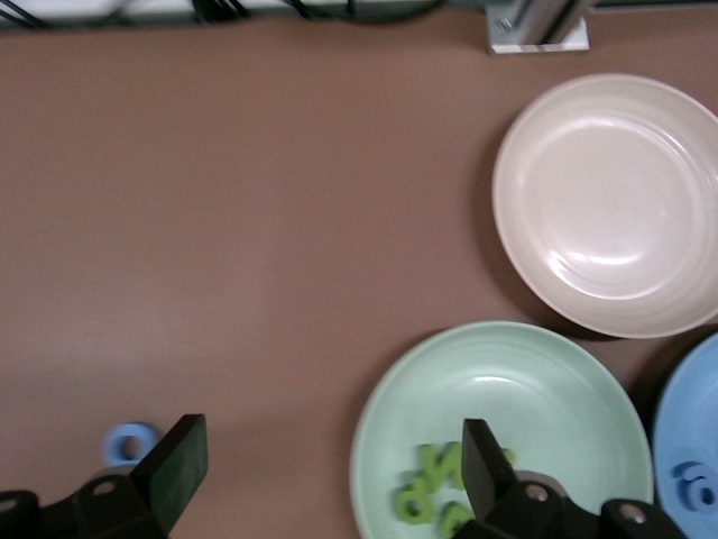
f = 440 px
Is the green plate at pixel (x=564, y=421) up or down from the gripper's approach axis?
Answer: Down
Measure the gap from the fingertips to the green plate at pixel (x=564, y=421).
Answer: About 209 mm
